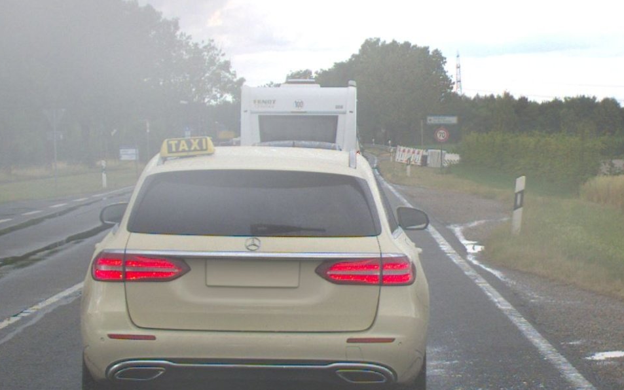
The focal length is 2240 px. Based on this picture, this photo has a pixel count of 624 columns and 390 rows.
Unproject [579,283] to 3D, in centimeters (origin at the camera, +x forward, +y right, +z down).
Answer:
(2339, 280, 91)

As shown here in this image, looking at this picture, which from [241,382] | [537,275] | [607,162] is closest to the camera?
[241,382]

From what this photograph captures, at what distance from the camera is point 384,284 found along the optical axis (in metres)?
10.9

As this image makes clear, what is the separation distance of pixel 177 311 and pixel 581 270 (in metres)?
14.1

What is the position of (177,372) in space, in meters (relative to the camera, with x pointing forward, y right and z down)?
(10.83, -0.65, 0.85)

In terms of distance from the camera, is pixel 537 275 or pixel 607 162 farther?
pixel 607 162

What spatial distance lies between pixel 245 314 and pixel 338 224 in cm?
63

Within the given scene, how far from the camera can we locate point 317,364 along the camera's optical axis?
35.5 feet

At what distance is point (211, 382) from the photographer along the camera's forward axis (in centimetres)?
1089

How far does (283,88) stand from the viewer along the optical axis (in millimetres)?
43606

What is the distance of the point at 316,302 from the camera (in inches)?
429

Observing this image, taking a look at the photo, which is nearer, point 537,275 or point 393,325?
point 393,325

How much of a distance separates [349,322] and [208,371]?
73 cm

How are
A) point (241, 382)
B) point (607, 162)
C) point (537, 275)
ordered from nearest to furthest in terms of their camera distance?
point (241, 382)
point (537, 275)
point (607, 162)

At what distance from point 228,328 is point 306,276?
1.50 feet

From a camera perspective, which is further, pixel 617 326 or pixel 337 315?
pixel 617 326

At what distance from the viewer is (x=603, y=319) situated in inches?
774

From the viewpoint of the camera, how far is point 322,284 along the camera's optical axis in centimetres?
1087

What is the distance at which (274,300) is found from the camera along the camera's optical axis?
11.0 m

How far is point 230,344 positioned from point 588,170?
59.9m

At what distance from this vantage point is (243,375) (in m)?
10.7

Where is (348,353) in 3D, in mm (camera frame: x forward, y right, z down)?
(10874, 179, 764)

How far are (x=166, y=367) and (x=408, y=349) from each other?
1.17 m
